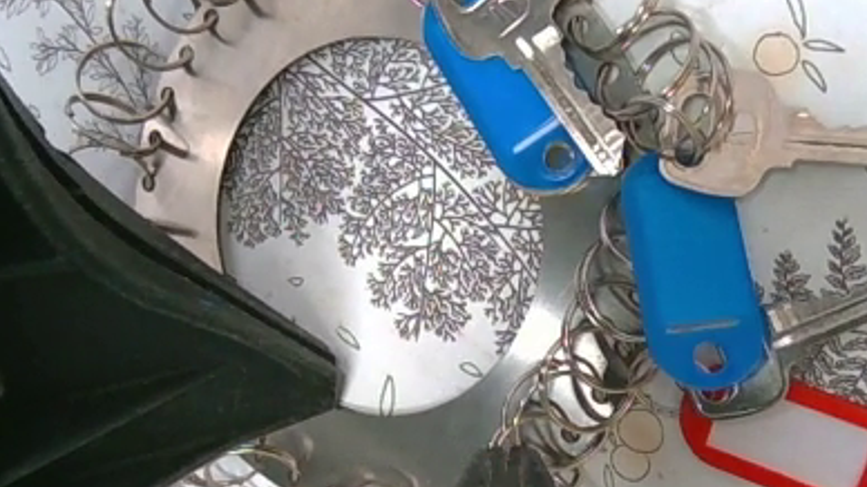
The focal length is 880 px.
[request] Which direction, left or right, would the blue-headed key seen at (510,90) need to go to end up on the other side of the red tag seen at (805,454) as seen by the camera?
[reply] Right
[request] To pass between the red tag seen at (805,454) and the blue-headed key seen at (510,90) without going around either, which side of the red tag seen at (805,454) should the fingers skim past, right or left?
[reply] Left
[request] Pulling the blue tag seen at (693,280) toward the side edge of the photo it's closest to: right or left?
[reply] Right
